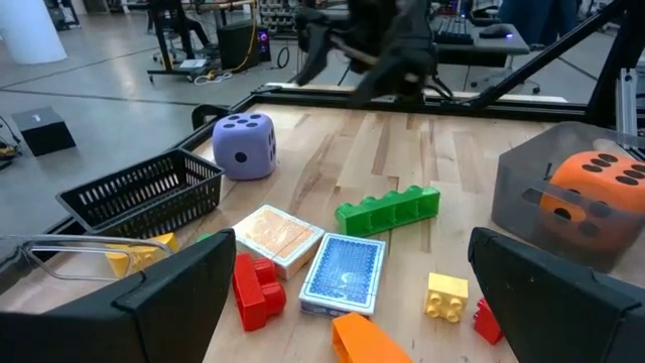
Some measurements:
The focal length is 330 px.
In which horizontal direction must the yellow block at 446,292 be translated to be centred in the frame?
Left
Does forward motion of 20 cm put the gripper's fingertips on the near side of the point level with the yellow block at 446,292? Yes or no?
No
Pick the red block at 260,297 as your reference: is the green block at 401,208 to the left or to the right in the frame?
Right
